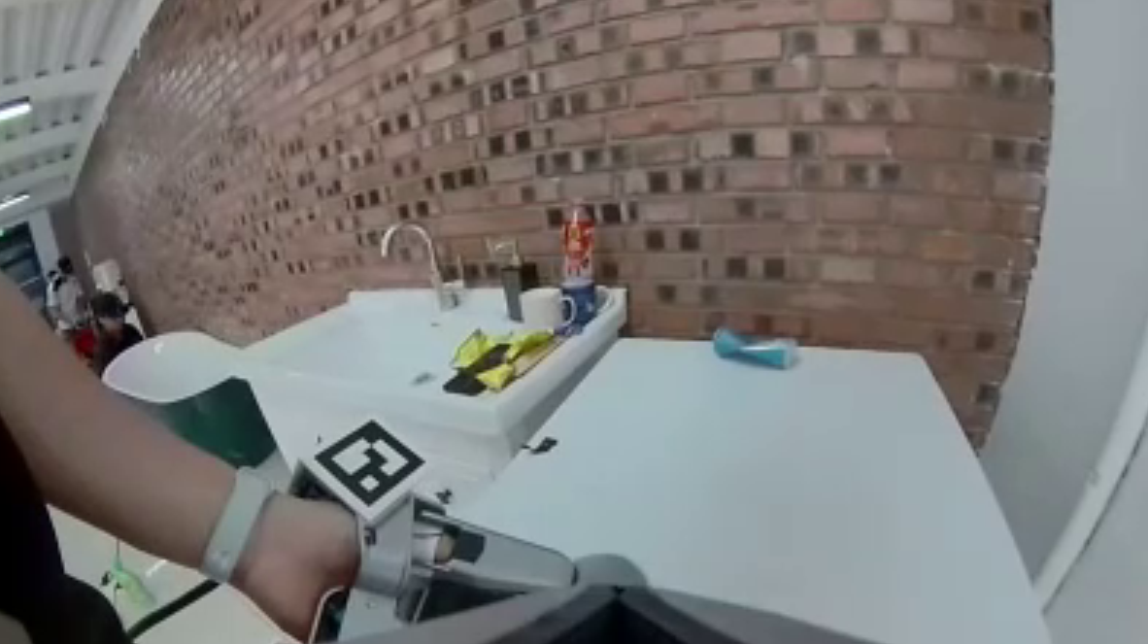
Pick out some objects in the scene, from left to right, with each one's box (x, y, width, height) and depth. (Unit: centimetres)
white sink: [105, 288, 521, 202]; 93.5 cm
white mug: [522, 286, 43, 43]; 91.8 cm
blue brush: [714, 329, 84, 41]; 72.5 cm

